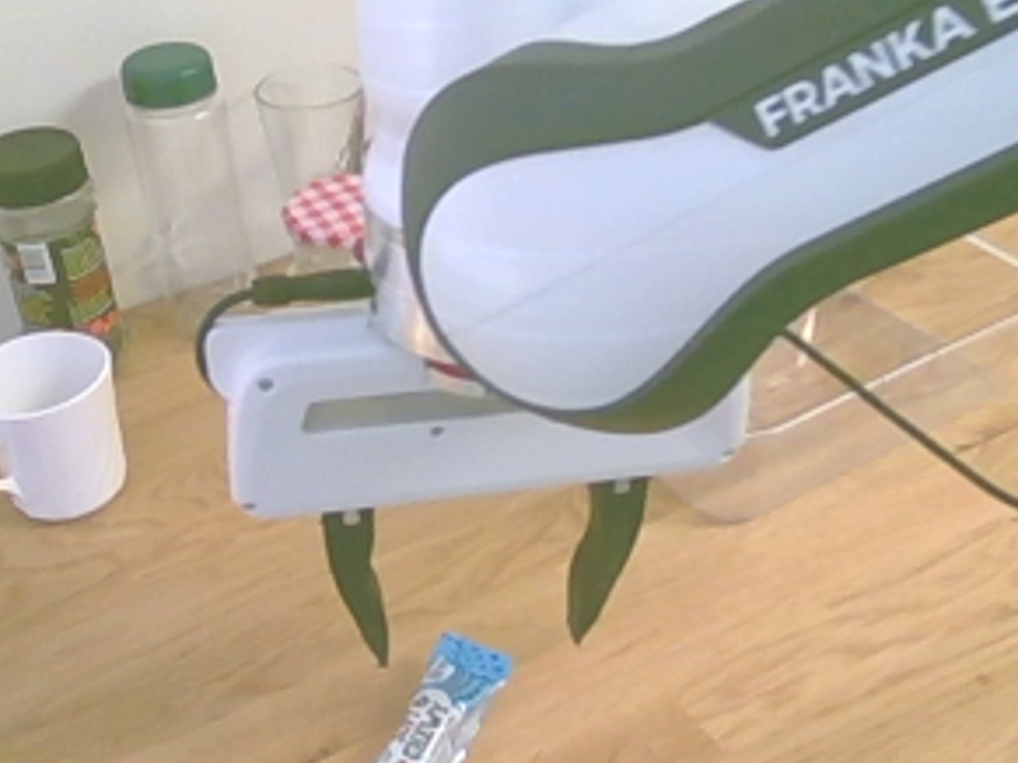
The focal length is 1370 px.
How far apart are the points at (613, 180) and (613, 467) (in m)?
0.248
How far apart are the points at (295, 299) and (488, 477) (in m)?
0.104
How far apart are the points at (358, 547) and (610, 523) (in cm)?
10.3
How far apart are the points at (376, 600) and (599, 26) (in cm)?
29.6
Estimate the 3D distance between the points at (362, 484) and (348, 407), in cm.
3.5
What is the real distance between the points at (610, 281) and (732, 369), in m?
0.037
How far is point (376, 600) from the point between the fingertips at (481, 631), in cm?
6.0
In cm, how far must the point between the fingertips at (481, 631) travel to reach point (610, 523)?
8.4
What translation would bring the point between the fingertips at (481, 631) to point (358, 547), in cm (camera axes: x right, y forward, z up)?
-5.0, -5.4, 4.2
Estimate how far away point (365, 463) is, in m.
0.512
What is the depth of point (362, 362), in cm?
48.5
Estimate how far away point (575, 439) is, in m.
0.519
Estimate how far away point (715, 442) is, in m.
0.530
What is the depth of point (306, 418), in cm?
49.9
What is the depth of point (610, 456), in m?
0.527
